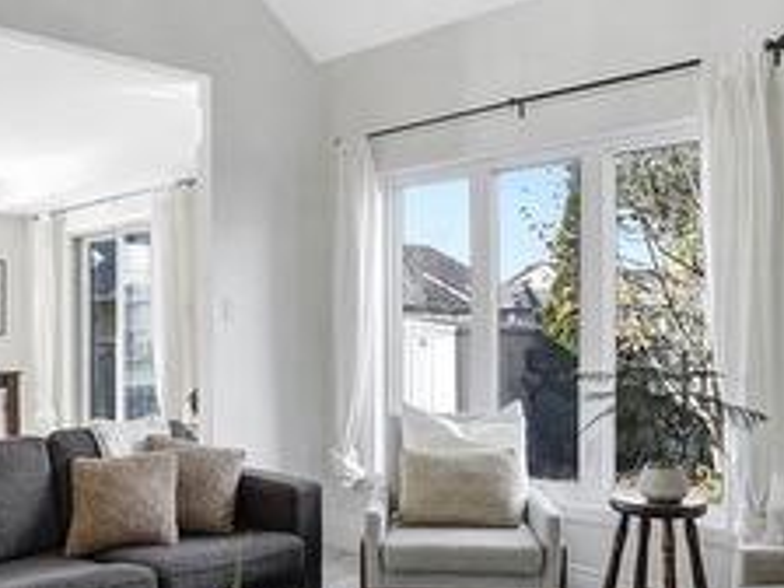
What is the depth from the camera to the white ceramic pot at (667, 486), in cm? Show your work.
Edge pixels: (635, 484), (692, 484)
Real size across the view ~ 19.9 cm
Size in the image = 692 - 635 = 57 px
Focal length ~ 880 px
Depth = focal length * real size / size in the image = 880 * 19.9 / 57 = 307.2 cm
